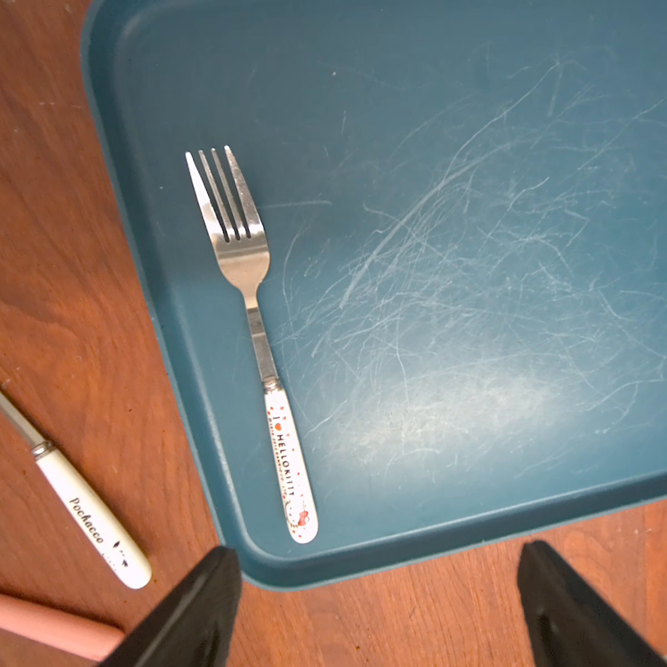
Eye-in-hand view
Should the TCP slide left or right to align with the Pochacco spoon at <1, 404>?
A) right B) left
B
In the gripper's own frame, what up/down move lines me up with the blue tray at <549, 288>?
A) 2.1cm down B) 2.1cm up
B
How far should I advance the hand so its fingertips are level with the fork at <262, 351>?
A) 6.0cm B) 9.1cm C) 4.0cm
B
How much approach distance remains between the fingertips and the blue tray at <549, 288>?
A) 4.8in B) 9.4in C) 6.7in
A
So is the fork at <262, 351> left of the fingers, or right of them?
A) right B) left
B
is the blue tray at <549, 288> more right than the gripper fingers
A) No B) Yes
B
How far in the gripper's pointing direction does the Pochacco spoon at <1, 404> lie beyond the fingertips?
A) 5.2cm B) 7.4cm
B
